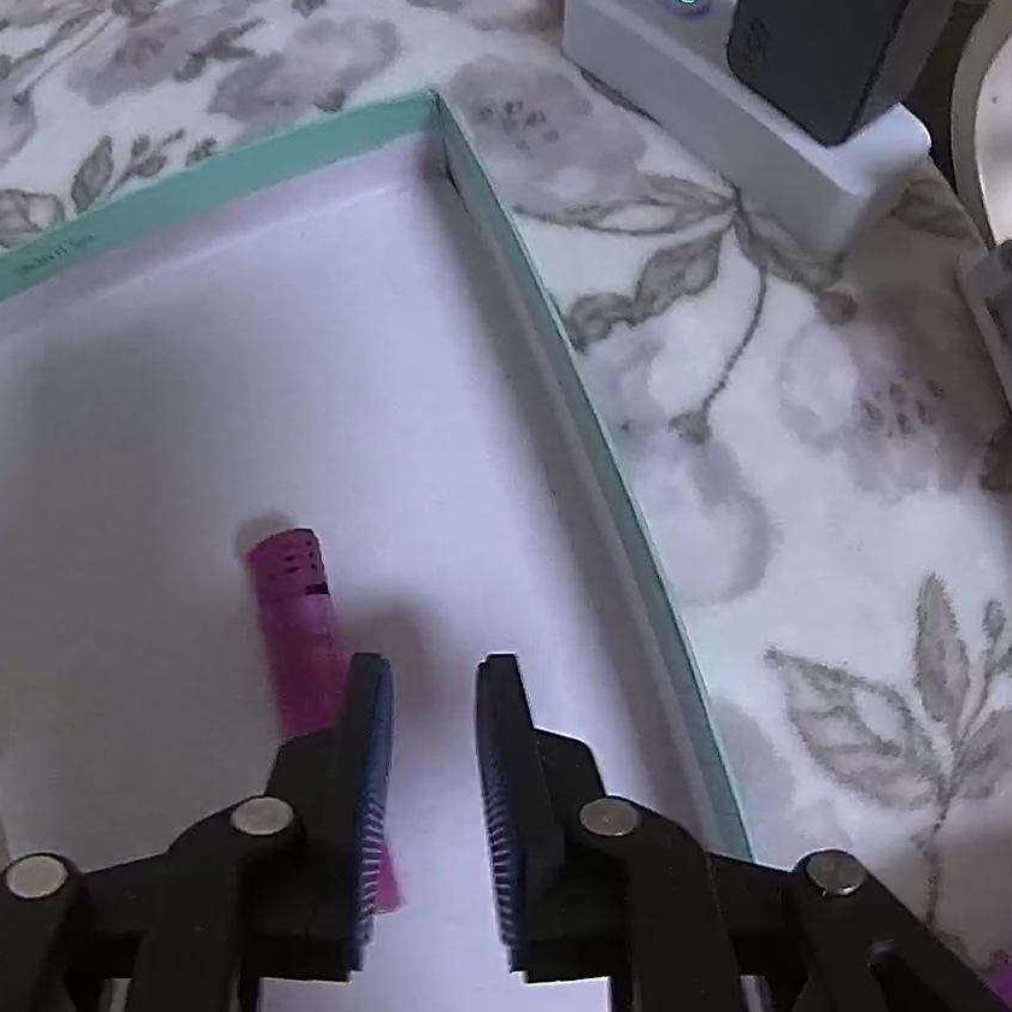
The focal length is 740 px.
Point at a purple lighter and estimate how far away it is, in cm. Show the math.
Location: (307, 633)
Opposite edges: (262, 639), (337, 623)
Apparent span = sqrt((337 - 262)**2 + (639 - 623)**2) = 77 px
True span ~ 1.6 cm
Depth = focal length * true span / apparent span = 740 * 1.6 / 77 = 15.4 cm
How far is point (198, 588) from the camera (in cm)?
16.7
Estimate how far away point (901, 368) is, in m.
0.163
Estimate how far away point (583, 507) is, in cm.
15.8
